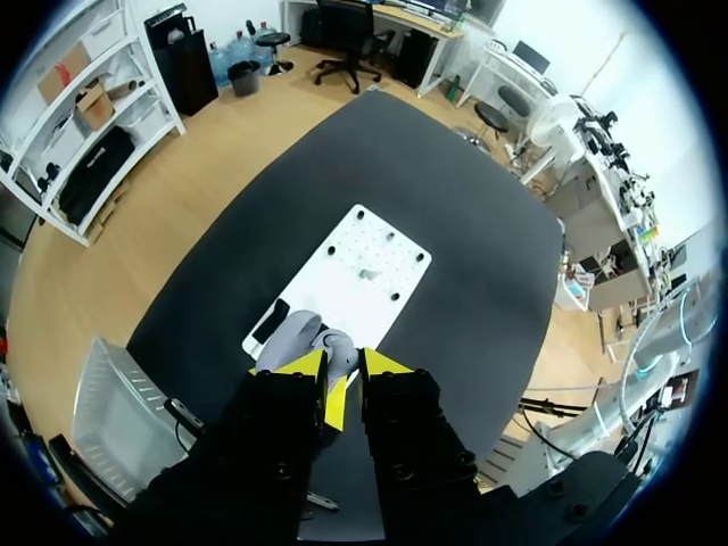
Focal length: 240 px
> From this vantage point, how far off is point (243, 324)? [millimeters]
330 mm
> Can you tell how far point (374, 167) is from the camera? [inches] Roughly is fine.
18 in
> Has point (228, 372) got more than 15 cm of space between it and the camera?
yes
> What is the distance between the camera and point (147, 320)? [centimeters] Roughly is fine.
30 cm
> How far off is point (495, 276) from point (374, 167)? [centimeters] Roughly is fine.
32 cm
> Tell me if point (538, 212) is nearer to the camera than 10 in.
no
